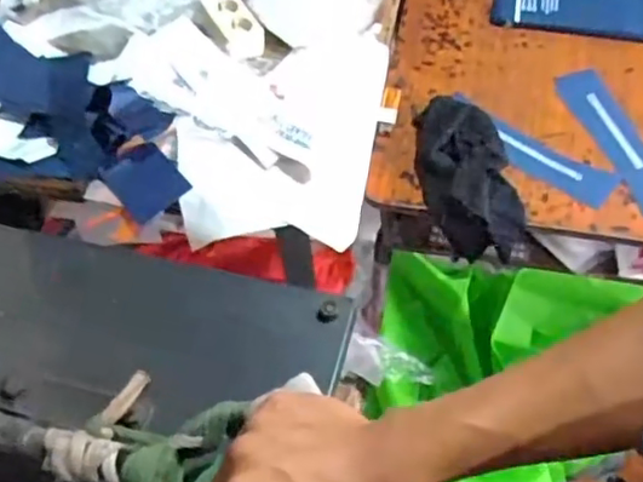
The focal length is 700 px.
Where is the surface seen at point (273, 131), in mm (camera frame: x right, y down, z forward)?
(-59, -135, 867)

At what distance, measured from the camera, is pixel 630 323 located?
419 millimetres

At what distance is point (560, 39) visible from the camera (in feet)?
3.221

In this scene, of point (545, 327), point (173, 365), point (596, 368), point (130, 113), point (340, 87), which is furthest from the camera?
point (545, 327)

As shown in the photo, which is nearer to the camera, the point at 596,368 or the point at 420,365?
the point at 596,368

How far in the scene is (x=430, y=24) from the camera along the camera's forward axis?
1000 mm

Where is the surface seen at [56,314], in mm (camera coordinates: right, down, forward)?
(-230, 64, 620)

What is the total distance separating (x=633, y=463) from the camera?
0.378 metres

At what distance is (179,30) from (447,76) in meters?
0.369

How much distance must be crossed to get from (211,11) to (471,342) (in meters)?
0.790

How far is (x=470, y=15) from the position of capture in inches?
39.92

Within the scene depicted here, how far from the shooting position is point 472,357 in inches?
54.37

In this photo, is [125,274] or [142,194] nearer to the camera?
[125,274]

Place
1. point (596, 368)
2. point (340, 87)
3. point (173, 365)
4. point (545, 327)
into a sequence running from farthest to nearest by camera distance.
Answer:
point (545, 327) > point (340, 87) > point (173, 365) > point (596, 368)

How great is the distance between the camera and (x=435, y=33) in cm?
99.6

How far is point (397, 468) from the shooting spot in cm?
41.2

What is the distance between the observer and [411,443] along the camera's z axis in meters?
0.415

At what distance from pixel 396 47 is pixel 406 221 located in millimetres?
254

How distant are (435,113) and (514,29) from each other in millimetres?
225

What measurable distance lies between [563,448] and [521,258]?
0.557 meters

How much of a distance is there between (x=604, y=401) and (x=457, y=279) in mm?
964

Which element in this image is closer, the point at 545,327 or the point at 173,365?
the point at 173,365

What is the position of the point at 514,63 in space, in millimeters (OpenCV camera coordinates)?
(272, -250, 972)
